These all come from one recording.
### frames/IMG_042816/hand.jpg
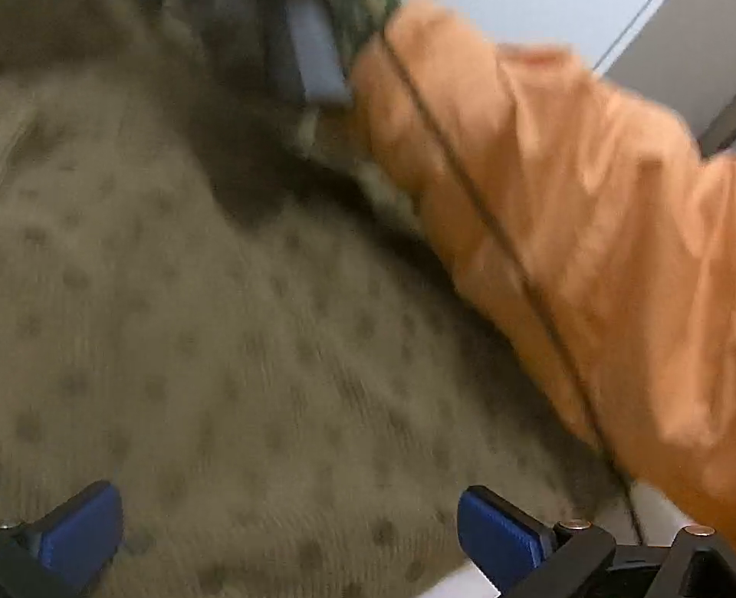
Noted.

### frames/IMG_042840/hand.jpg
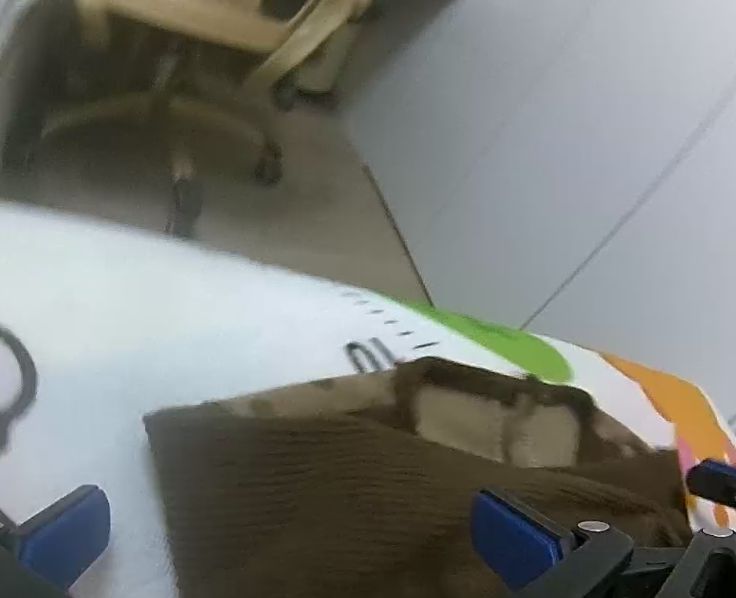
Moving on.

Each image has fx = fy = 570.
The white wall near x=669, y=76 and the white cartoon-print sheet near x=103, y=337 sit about 97.8 centimetres from each other.
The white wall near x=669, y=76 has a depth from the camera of 83.0 centimetres.
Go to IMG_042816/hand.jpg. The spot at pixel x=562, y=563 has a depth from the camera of 8.3 centimetres.
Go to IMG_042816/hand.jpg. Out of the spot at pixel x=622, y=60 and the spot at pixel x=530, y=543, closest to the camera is the spot at pixel x=530, y=543.
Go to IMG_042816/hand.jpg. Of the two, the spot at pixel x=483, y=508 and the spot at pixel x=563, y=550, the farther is the spot at pixel x=483, y=508.
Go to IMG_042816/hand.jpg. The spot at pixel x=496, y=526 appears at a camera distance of 11.6 centimetres.
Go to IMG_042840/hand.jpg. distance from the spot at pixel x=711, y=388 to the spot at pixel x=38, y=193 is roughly 113.9 centimetres
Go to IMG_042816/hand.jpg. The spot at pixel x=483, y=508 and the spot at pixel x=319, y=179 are 23.4 centimetres apart.
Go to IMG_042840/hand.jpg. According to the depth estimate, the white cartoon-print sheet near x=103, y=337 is 17.6 centimetres from the camera.
